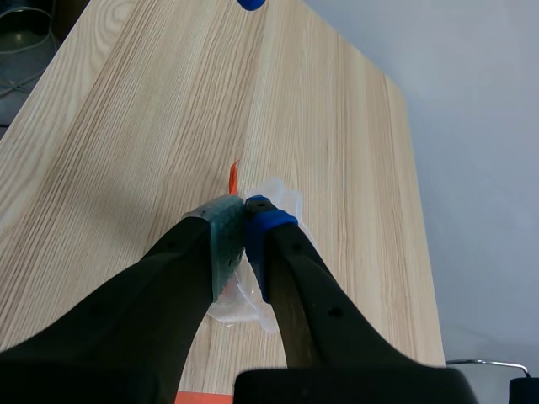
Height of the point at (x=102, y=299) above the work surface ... 8 inches.
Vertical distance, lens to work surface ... 11 inches.
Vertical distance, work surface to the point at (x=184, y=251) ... 8 inches.
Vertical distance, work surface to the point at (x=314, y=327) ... 9 inches.
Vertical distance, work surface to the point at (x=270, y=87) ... 0 inches.
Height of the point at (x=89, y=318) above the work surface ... 8 inches.
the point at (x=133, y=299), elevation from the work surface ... 8 inches.
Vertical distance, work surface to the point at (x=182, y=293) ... 8 inches.
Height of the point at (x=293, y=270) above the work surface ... 9 inches.
